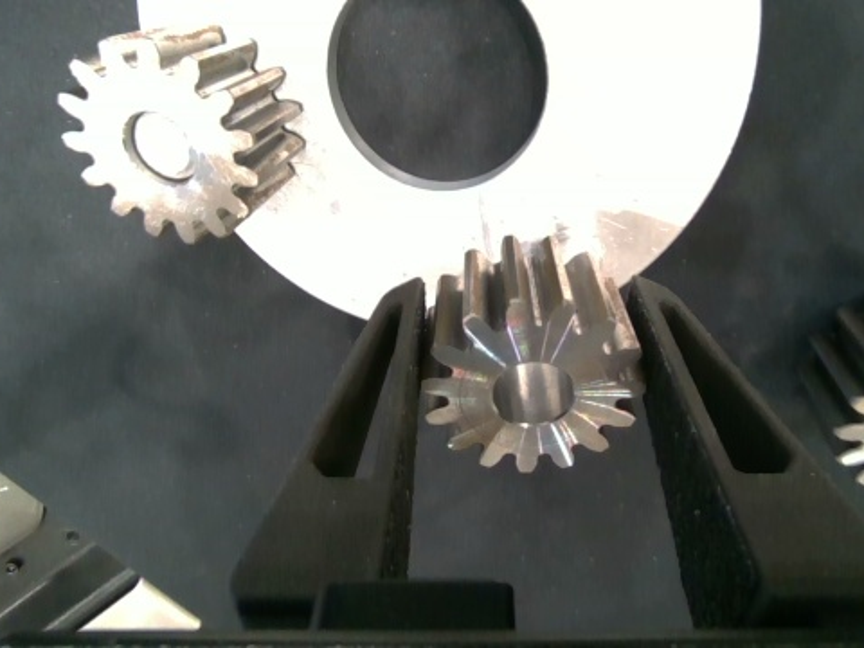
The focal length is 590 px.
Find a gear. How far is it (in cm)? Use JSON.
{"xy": [188, 143], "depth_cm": 11.9}
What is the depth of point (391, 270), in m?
0.162
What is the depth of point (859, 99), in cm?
13.2
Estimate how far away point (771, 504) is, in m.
0.071
